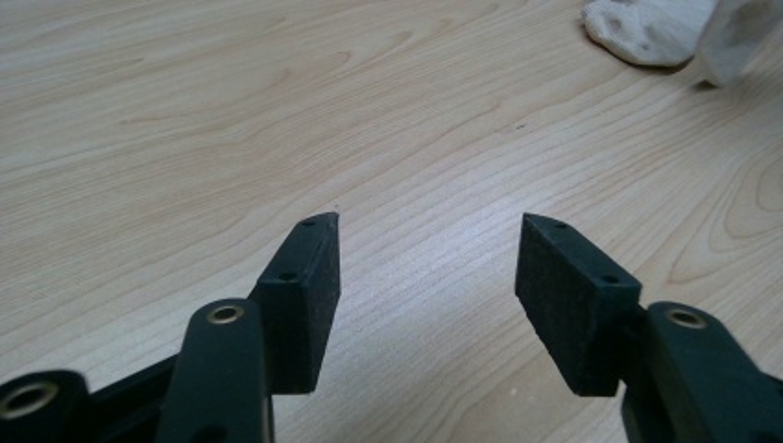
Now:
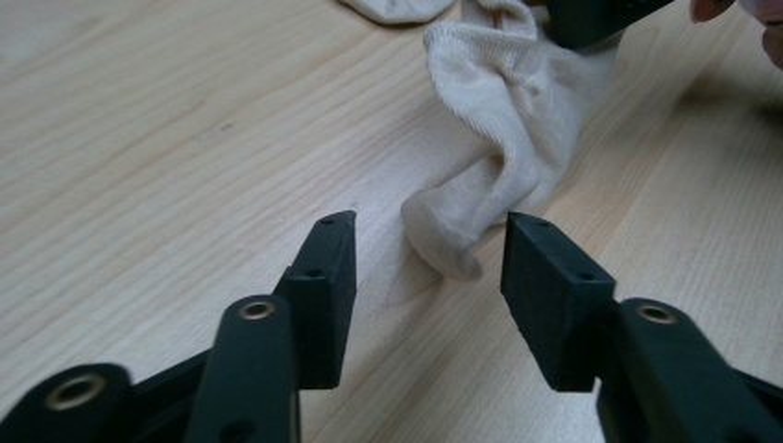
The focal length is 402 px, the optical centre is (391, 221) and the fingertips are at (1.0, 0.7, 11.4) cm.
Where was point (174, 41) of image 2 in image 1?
[467, 56]
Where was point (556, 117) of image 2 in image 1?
out of view
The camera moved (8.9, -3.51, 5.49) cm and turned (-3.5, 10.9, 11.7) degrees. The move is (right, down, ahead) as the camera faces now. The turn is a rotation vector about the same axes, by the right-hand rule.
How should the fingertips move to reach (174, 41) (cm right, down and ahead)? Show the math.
In image 1: (467, 56)
Lens distortion: small
With the camera's turn undone = (467, 56) rotated by (3.5, -10.9, -11.7) degrees = (353, 24)
Shift in x = 353 − 174 = 179 px
Pixels from centre = 353 − 391 = -38 px
Depth = (focal length × move right − pixels from centre × move ahead) ÷ shift = (402 × 8.9 − (-38) × 5.49) ÷ 179 = (3577.8 − (-208.62)) ÷ 179 = 3786.42 ÷ 179 = 21.2 cm
Right of the camera ≈ -11.6 cm
Down from the camera ≈ -9.6 cm
Offset = (right, down, depth) − fingertips = (-11.6, -9.6, 21.2) − (1.0, 0.7, 11.4) = (-12.6, -10.3, 9.8) cm
Between the fingers? no
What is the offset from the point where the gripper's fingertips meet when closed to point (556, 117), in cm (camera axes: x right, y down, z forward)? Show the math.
In image 1: out of view, so can't triangulate
Depth ≈ 14.3 cm
Right of the camera = (x − centre x) × depth ÷ focal length = (556 − 391) × 14.3 ÷ 402 = 5.9 cm
Down from the camera = (y − centre y) × depth ÷ focal length = (117 − 221) × 14.3 ÷ 402 = -3.7 cm
Offset = (right, down, depth) − fingertips = (5.9, -3.7, 14.3) − (1.0, 0.7, 11.4) = (4.9, -4.4, 2.9) cm
Between the fingers? no
